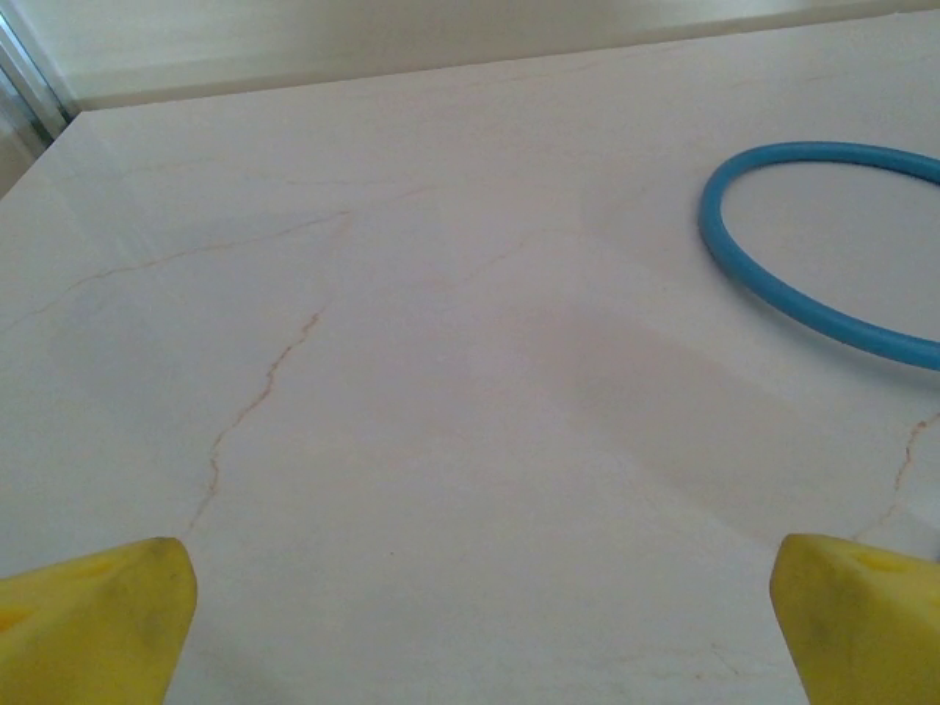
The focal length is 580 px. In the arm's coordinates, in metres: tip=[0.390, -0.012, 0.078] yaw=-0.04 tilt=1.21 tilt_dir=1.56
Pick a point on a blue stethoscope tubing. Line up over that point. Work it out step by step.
Blue stethoscope tubing: pixel (714, 237)
Going straight down, the gripper lands at: (503, 674)
Offset right in the image ≈ 0.089 m
Offset up in the image ≈ 0.146 m
Image right, in the arm's axes = (cos(yaw), sin(yaw)) = (cos(-0.04), sin(-0.04)) = (0.999, -0.040)
Image up, in the arm's axes = (-sin(yaw), cos(yaw)) = (0.040, 0.999)
Move = offset right × image right + offset up × image up = 0.089 × (0.999, -0.040) + 0.146 × (0.040, 0.999) = (0.095, 0.142) m
Target = tip + move = (0.390, -0.012) + (0.095, 0.142) = (0.485, 0.130) m
Distance to move = √(0.095² + 0.142²) = 0.171 m
Already lined up (within 0.02 m)? 0.171 ≥ 0.02, so no
